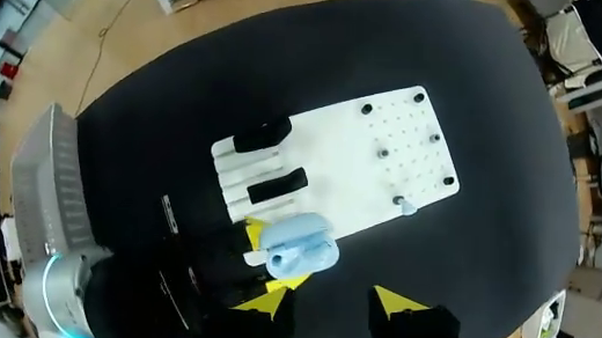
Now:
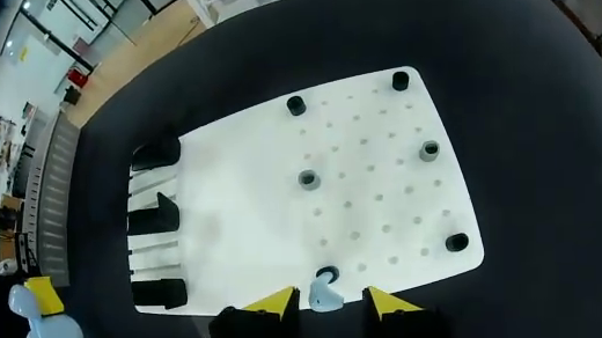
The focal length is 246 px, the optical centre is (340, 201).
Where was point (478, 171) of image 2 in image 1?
[454, 146]
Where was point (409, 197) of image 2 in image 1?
[426, 160]
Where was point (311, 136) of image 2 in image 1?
[376, 127]
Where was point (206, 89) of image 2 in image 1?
[278, 84]
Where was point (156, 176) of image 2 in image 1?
[252, 155]
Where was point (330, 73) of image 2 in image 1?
[375, 85]
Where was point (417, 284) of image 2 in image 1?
[433, 201]
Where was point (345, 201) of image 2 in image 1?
[399, 164]
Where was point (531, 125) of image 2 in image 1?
[480, 120]
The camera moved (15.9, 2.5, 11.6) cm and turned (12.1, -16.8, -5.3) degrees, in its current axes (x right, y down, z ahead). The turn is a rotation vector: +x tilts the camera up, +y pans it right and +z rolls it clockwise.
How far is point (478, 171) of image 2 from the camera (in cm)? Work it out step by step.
In image 1: (454, 146)
Lens distortion: too large to triangulate
Estimated depth ~ 15.5 cm
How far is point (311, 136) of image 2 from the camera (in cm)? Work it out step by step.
In image 1: (376, 127)
Lens distortion: small
Corrected for the turn = (376, 127) rotated by (-12.1, 16.8, 5.3) degrees = (457, 184)
Disparity in x = 457 - 311 = 146 px
Pixels from centre = 457 - 340 = 117 px
Depth = (focal length * move right - pixels from centre * move ahead) / disparity = (246 * 15.9 - 117 * 11.6) / 146 = (3911.4 - 1357.2) / 146 = 2554.2 / 146 = 17.5 cm
